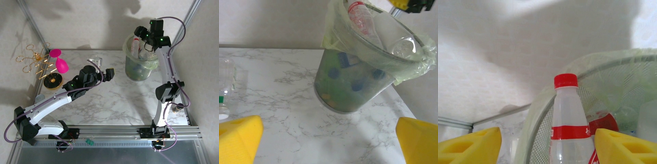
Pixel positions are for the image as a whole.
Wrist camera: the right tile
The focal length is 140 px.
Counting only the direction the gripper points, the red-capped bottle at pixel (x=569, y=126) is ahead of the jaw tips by 4 centimeters.
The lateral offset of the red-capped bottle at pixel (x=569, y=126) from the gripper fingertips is 2 centimeters right.
